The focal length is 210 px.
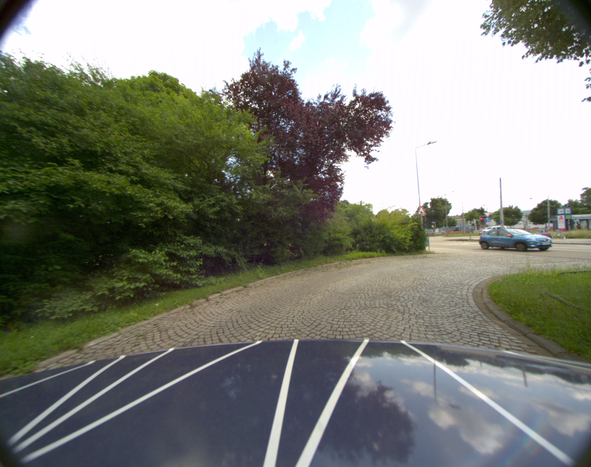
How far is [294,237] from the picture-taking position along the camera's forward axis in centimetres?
1164

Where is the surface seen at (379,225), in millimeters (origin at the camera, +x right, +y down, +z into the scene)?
(6235, -761, 15540)

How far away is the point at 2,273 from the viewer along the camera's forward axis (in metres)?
3.27

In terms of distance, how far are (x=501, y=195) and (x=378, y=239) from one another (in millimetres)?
39279

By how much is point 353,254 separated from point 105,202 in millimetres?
13759

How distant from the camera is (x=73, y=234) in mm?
4134

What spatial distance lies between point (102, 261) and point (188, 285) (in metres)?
2.20

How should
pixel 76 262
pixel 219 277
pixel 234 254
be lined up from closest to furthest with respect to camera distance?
pixel 76 262 → pixel 219 277 → pixel 234 254

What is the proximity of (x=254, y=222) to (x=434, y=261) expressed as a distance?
38.0 ft

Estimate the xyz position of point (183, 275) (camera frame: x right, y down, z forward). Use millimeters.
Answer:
(-3124, 1084, 5725)

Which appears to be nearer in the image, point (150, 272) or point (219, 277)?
point (150, 272)

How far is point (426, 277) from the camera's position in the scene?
28.0 feet

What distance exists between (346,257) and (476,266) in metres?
6.91

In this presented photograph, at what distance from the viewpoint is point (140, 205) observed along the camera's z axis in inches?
171

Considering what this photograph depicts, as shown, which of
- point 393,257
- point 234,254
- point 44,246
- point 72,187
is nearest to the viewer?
point 72,187

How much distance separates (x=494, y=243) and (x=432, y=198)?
5523 cm

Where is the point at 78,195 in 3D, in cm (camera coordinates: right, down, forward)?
(-375, -69, 357)

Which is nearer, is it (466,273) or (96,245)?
(96,245)

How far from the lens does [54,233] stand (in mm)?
3908

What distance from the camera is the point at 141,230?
5077 mm

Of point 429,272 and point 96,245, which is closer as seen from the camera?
point 96,245

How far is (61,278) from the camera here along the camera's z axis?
12.7 ft

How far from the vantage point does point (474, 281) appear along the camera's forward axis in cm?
755
